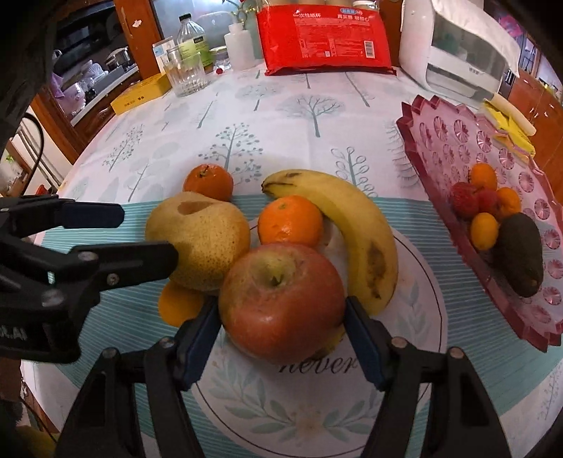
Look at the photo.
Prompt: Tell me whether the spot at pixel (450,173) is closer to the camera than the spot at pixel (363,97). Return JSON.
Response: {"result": true}

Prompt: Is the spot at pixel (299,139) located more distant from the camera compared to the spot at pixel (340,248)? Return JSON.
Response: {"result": true}

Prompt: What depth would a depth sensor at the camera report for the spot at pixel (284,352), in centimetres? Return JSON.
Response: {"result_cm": 8.6}

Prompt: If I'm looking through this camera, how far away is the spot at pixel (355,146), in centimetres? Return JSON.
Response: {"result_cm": 21.3}

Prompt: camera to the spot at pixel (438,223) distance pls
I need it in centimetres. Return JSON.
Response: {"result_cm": 16.2}

